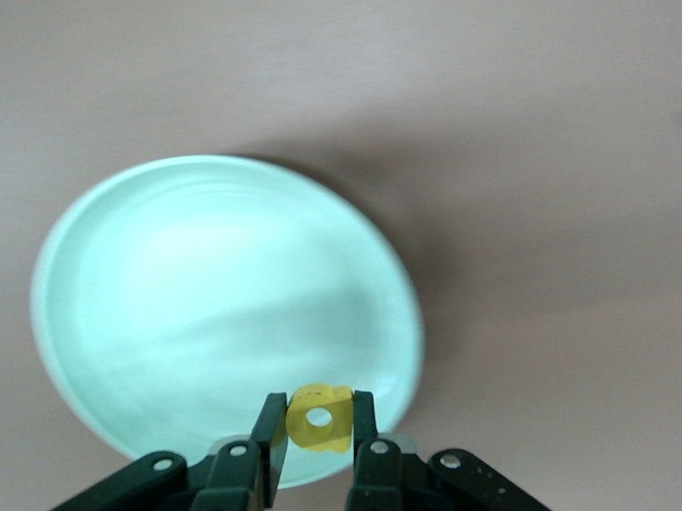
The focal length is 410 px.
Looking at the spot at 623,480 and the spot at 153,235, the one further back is the spot at 623,480.
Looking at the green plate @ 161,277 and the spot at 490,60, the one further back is the green plate @ 161,277.
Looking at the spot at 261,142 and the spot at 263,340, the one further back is the spot at 263,340.
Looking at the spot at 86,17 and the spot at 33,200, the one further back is the spot at 33,200.
